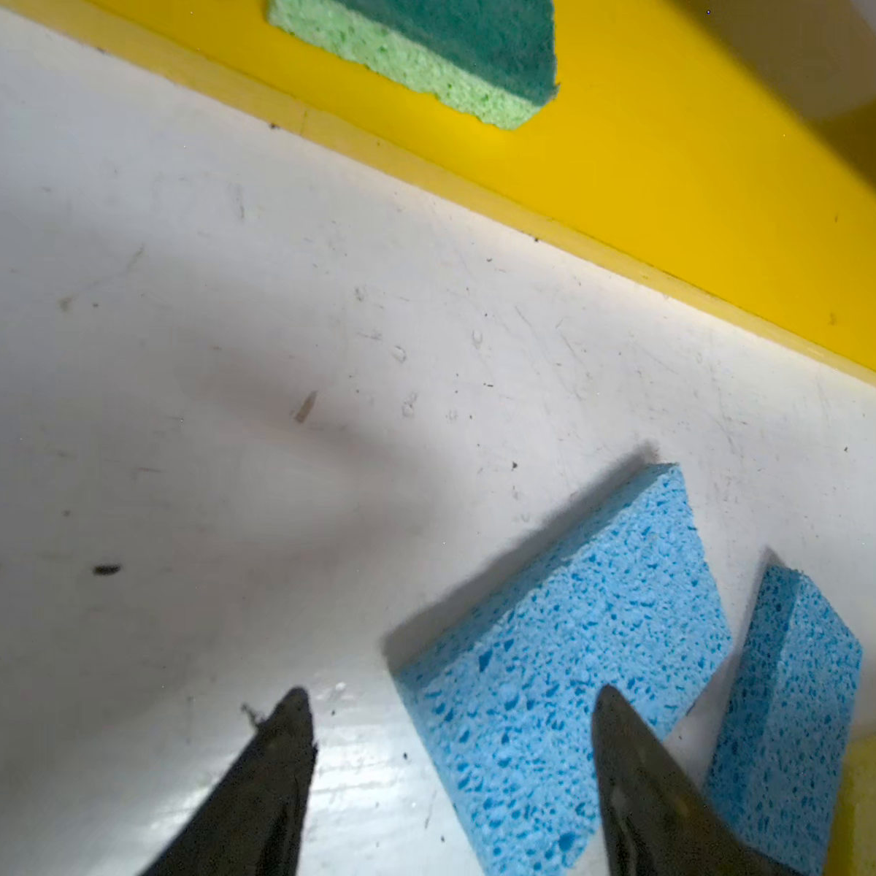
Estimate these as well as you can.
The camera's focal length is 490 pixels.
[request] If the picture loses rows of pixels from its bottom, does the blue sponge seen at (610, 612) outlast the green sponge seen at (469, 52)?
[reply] No.
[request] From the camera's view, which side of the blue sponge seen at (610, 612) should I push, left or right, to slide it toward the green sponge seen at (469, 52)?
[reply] Right.
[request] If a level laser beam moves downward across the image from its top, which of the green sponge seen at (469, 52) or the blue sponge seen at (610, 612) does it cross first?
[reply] The green sponge.
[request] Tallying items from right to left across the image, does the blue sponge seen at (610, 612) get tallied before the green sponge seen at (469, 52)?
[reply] Yes.
